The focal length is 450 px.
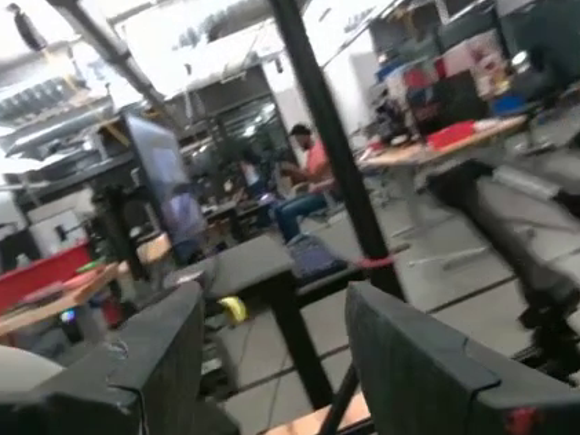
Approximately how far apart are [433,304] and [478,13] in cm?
377.1

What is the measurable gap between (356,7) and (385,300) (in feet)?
18.206

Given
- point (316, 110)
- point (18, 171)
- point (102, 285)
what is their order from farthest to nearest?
1. point (18, 171)
2. point (102, 285)
3. point (316, 110)

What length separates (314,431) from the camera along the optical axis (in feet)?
2.762

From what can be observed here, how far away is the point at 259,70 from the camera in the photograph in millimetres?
5370

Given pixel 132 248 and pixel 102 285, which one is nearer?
pixel 132 248

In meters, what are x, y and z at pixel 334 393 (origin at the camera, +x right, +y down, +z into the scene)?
(0.127, 0.519, 1.325)

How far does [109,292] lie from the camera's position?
2817mm

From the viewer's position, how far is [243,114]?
17.390 ft

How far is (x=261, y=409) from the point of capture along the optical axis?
8.030 ft

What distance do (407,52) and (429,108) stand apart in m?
2.088

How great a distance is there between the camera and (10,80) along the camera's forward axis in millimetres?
4158

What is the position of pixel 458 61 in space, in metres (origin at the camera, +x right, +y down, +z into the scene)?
(1.802, -1.692, 5.058)

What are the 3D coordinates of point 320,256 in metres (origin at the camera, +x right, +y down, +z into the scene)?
(0.089, 0.122, 1.395)

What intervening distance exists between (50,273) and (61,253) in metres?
0.149

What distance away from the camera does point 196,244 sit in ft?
4.385

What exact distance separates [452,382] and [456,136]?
3237 mm

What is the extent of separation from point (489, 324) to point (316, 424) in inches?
76.98

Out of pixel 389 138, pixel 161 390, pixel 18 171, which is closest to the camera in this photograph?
pixel 161 390

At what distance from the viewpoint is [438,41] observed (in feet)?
16.971

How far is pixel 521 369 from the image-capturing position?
67mm

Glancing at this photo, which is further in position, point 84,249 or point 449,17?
point 449,17
